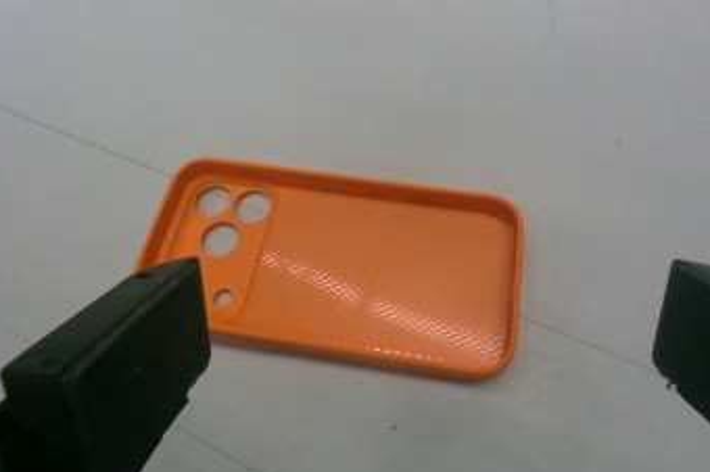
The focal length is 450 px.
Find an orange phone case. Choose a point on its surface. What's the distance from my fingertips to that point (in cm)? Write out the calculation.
Where the fingertips would meet: pixel (423, 285), depth ≈ 11.2 cm
Orange phone case: pixel (368, 276), depth ≈ 18.9 cm
Forward = object depth - fingertip depth = 18.9 - 11.2 = 7.7 cm
Right of the fingertips ≈ -1.6 cm
Down from the fingertips ≈ 0.2 cm
Straight-line distance = √(forward² + right² + down²) = √(7.7² + (-1.6)² + 0.2²) = 7.9 cm
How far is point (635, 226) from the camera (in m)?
0.190
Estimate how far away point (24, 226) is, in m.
0.213
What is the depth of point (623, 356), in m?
0.169
